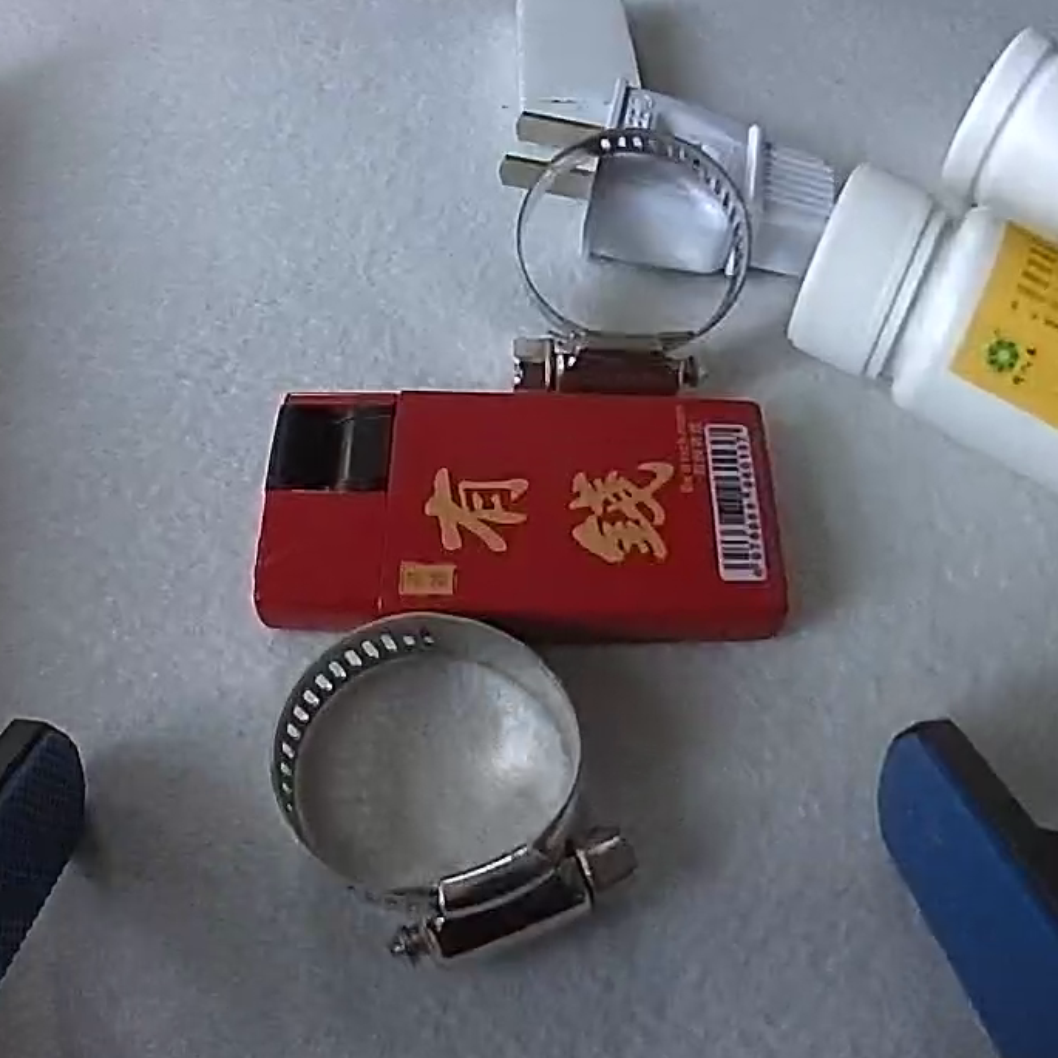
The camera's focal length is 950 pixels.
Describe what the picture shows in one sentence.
Two metal hose clamps, a red box with gold Chinese characters, a white plug adapter and white bottles lie on a pale grey surface, with blue gripper fingers at the lower edges.
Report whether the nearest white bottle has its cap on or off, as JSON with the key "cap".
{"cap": "on"}
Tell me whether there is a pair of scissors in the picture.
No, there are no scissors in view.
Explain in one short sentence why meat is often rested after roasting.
Resting lets the juices settle back through the meat so fewer run out when it is cut.
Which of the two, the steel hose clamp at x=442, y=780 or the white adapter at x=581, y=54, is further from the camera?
The white adapter
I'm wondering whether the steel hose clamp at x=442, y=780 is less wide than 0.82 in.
No
